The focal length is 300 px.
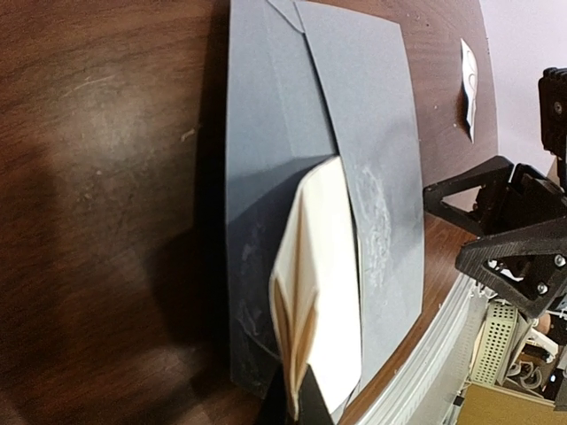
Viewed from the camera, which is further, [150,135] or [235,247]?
[235,247]

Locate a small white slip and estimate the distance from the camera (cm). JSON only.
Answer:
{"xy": [468, 84], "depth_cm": 27.1}

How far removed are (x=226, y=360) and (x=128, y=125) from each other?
0.268ft

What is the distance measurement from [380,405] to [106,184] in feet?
0.815

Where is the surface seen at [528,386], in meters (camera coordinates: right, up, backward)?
(1.604, -1.117, -1.364)

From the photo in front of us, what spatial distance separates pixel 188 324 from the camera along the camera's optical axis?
84mm

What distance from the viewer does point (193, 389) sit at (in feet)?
0.287

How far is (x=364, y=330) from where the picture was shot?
15.7 cm

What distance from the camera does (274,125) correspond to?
0.096m

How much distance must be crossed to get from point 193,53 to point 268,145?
0.038 meters

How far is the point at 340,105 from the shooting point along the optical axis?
4.64 inches

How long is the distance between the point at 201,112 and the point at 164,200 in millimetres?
27

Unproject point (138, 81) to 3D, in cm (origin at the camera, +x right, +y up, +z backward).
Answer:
(-4.0, 3.6, -6.5)

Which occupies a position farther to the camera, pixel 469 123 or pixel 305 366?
pixel 469 123

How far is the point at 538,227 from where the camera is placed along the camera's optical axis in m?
0.125

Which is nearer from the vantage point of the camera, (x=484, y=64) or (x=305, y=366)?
(x=305, y=366)

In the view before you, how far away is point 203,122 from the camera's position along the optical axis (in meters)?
0.080

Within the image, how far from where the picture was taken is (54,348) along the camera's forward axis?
0.055 meters
